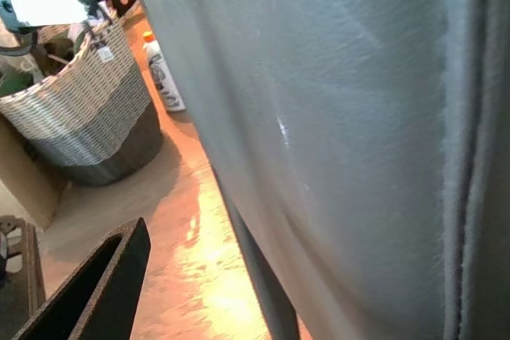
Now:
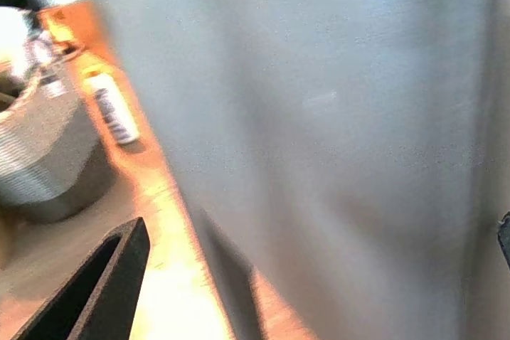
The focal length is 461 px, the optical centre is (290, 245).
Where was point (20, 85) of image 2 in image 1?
[73, 49]
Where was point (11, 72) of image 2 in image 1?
[66, 34]
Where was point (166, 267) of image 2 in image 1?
[199, 242]
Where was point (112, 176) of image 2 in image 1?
[157, 144]
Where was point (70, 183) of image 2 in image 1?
[114, 149]
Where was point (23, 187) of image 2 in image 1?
[69, 151]
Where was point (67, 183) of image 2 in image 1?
[111, 149]
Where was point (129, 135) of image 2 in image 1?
[178, 104]
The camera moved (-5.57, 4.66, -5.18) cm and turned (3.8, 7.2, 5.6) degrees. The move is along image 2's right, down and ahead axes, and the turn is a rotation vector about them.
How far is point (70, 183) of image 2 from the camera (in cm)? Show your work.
Match in image 1: (114, 149)
Lens distortion: small
With the camera's turn undone = (114, 149) rotated by (-3.8, -7.2, -5.6) degrees = (39, 197)
Parallax in x = 39 − 70 = -31 px
Pixels from centre = 39 − 290 = -251 px
Depth = (focal length × move right − pixels from centre × move ahead) ÷ parallax = (461 × (-5.57) − (-251) × (-5.18)) ÷ (-31) = (-2567.77 − 1300.18) ÷ (-31) = -3867.95 ÷ (-31) = 124.8 cm
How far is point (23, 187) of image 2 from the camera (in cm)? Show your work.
Match in image 1: (69, 151)
Lens distortion: small
With the camera's turn undone = (69, 151) rotated by (-3.8, -7.2, -5.6) degrees = (-12, 203)
Parallax in x = -12 − 23 = -35 px
Pixels from centre = -12 − 290 = -302 px
Depth = (focal length × move right − pixels from centre × move ahead) ÷ parallax = (461 × (-5.57) − (-302) × (-5.18)) ÷ (-35) = (-2567.77 − 1564.36) ÷ (-35) = -4132.13 ÷ (-35) = 118.1 cm
